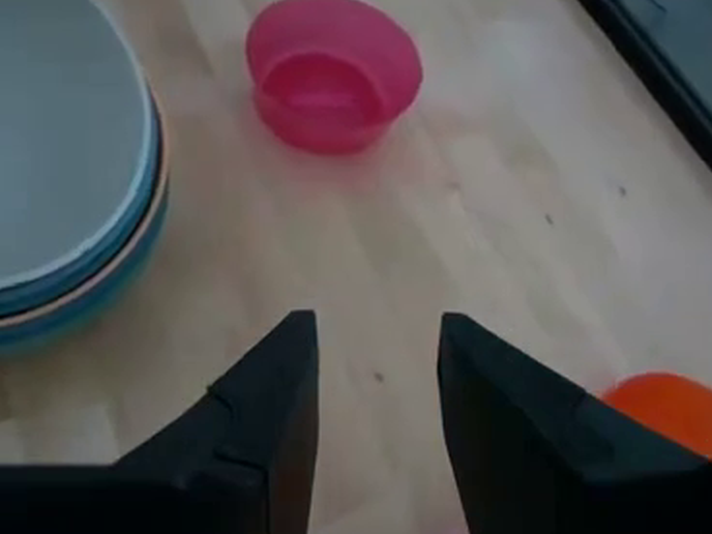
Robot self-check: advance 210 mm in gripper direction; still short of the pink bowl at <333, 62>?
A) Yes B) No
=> A
